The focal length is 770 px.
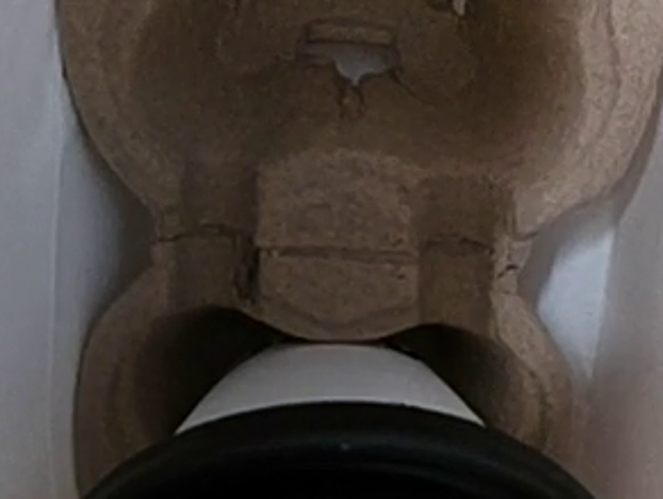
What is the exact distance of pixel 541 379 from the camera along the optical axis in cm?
14.7

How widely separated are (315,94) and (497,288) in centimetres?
5.1

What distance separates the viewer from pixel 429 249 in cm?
14.0

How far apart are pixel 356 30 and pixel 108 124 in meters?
0.05

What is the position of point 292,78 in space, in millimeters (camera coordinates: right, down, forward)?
(-8, -34, 151)

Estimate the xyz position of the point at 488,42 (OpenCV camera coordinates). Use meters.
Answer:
(0.031, -0.041, 0.147)

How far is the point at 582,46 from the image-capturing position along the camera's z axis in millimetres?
133

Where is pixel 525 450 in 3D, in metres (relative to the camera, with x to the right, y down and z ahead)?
(0.021, 0.022, 0.080)

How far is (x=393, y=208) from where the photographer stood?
136mm

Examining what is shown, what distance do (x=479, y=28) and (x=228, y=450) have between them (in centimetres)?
10.4

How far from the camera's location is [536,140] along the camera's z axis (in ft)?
0.46

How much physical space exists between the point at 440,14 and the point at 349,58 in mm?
21

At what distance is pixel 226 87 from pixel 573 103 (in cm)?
6.5

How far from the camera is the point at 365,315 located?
13.9 centimetres

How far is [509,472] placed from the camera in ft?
0.26

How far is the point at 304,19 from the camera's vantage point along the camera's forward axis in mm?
151

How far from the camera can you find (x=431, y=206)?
13.8 cm
